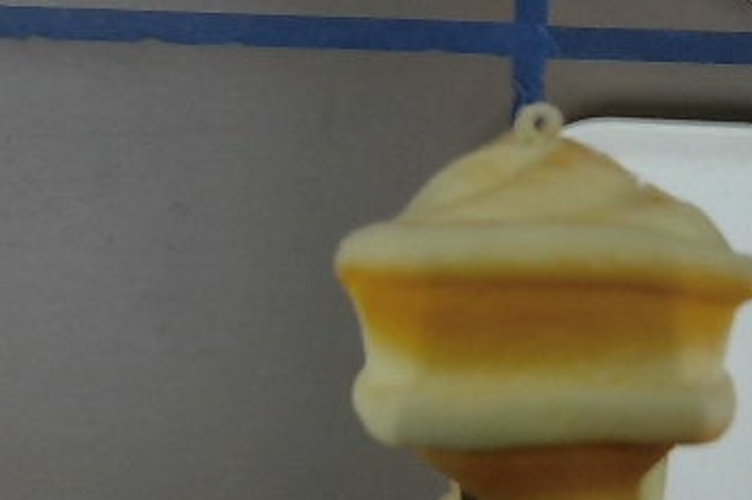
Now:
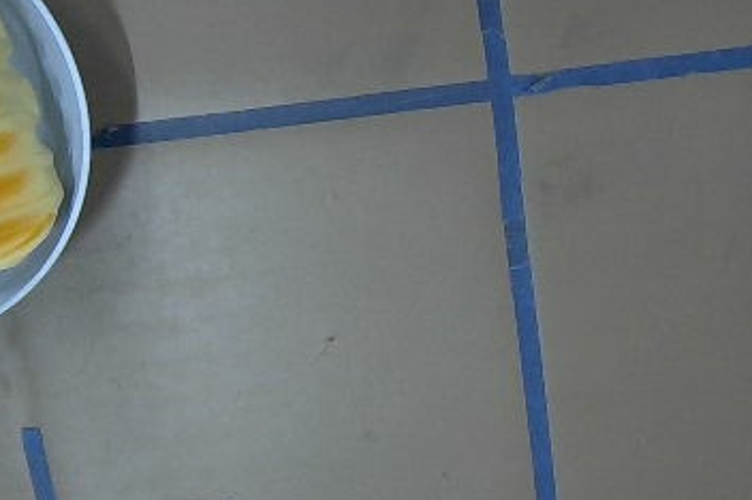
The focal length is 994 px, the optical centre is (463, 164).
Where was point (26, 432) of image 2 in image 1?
out of view
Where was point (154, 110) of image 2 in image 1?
out of view
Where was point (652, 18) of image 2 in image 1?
out of view
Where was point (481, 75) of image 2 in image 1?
out of view
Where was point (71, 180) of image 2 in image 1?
out of view
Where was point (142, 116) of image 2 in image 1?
out of view
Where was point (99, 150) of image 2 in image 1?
out of view
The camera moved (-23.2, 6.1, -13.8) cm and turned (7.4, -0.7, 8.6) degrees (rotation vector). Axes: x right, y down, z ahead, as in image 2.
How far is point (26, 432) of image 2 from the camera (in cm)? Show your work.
Same point in image 1: out of view, so can't triangulate
Depth ≈ 48.6 cm
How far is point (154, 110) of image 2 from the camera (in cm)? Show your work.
Same point in image 1: out of view, so can't triangulate
Depth ≈ 45.3 cm
